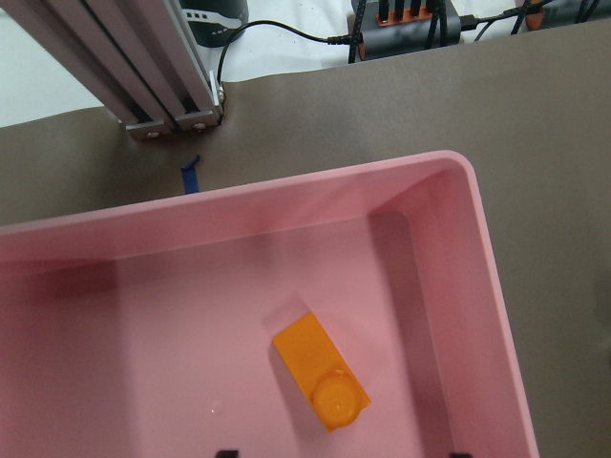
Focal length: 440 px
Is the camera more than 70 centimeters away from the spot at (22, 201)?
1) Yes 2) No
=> 2
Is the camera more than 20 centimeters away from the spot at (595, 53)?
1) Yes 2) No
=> 1
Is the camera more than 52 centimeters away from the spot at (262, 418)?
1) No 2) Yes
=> 1
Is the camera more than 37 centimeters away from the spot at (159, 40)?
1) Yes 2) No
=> 2
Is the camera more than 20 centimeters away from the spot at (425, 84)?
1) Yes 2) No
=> 1
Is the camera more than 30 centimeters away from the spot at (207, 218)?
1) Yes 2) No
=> 2
